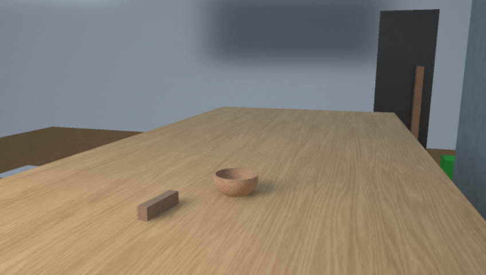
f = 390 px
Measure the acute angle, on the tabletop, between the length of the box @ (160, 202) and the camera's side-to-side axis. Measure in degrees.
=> About 66°.
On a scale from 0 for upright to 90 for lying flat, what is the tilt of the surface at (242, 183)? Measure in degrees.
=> About 4°.
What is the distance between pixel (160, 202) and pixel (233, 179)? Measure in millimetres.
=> About 141 millimeters.
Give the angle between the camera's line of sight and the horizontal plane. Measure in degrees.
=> About 11°.
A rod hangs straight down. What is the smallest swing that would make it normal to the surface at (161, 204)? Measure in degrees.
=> About 90°.
